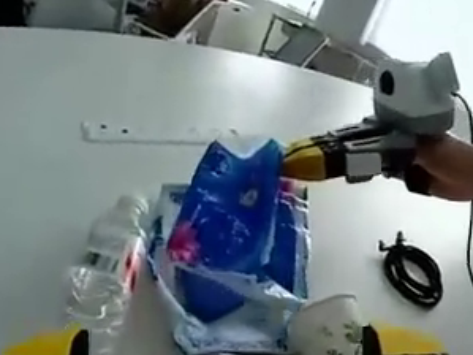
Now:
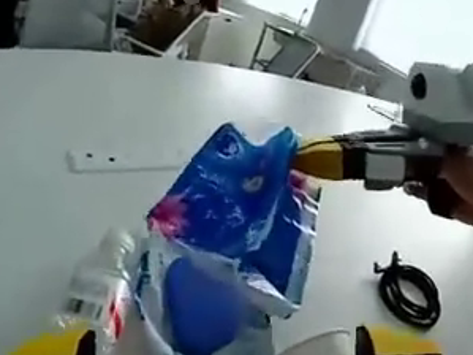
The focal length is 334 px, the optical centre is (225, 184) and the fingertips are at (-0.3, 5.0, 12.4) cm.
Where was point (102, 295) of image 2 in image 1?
[118, 250]
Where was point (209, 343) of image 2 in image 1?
[220, 305]
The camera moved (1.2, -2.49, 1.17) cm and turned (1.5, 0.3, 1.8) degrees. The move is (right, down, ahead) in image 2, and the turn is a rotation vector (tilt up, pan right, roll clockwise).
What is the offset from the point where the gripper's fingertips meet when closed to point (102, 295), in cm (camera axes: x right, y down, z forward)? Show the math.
In image 1: (118, 250)
Lens distortion: too large to triangulate
Estimated depth ≈ 23.0 cm
Right of the camera ≈ -9.3 cm
Down from the camera ≈ 8.4 cm
From the fingertips = (right, down, depth) − fingertips = (-9.3, 8.4, 23.0) − (-0.3, 5.0, 12.4) = (-9.0, 3.4, 10.6) cm
Between the fingers? no
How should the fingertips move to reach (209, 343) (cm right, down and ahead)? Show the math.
In image 1: (220, 305)
Lens distortion: too large to triangulate
Estimated depth ≈ 27.3 cm
Right of the camera ≈ -1.4 cm
Down from the camera ≈ 14.1 cm
From the fingertips = (right, down, depth) − fingertips = (-1.4, 14.1, 27.3) − (-0.3, 5.0, 12.4) = (-1.1, 9.1, 14.9) cm
Between the fingers? no
